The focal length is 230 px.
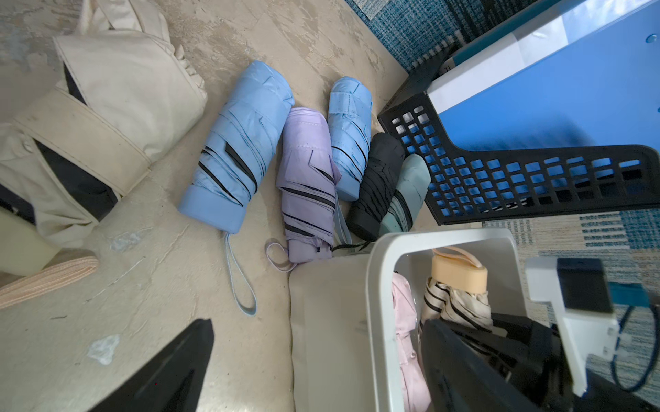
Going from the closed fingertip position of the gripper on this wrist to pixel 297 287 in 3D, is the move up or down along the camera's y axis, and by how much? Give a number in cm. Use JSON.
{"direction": "down", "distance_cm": 3.0}

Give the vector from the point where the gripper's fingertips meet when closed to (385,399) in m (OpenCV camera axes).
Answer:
(0.032, 0.041, 0.018)

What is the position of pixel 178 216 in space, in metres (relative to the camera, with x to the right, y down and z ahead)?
(-0.122, 0.014, 0.200)

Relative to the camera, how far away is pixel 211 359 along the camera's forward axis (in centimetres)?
19.6

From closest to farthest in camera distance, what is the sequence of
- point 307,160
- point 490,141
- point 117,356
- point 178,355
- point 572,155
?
1. point 178,355
2. point 117,356
3. point 307,160
4. point 572,155
5. point 490,141

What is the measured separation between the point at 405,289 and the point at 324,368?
0.405 feet

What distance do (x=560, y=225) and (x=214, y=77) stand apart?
80.7 cm

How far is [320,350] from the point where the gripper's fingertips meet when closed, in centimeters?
10.9

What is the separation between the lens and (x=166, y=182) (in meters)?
0.200

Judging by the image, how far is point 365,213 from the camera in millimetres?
309

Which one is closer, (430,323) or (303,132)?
(430,323)

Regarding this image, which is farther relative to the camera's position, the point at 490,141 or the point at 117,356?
the point at 490,141

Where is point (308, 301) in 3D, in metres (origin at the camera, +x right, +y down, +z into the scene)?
(-0.010, 0.085, 0.207)

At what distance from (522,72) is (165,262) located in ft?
1.556

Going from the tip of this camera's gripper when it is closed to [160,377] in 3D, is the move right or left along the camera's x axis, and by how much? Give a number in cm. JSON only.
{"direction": "left", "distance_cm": 4.1}

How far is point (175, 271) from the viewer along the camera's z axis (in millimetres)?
192

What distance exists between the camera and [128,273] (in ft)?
0.570

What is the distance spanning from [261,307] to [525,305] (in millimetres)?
317

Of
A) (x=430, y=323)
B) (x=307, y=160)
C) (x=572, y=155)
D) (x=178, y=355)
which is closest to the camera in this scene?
(x=178, y=355)

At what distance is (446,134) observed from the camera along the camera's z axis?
36.8cm

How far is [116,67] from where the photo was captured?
144mm

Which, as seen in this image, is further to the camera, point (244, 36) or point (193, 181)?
point (244, 36)

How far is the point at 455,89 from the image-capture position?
350mm

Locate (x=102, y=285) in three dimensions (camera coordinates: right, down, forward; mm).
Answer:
(-154, 58, 165)

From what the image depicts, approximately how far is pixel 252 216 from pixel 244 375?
137 millimetres

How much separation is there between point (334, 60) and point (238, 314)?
1.188 feet

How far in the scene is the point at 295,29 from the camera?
1.089ft
